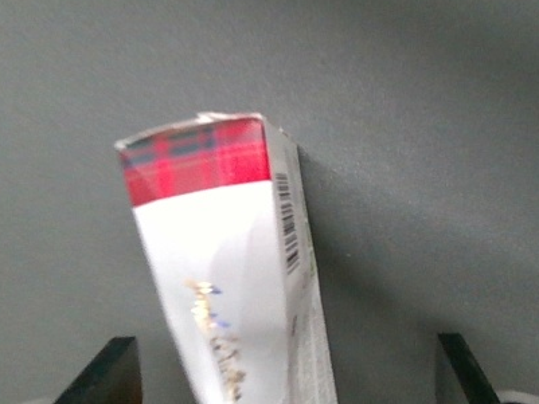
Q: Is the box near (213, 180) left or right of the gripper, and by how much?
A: left: 0.6 in
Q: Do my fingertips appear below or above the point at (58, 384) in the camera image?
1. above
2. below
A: 1
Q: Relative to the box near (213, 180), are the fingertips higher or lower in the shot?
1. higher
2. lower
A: 2
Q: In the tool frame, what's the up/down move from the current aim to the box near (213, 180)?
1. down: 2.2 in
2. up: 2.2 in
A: 2
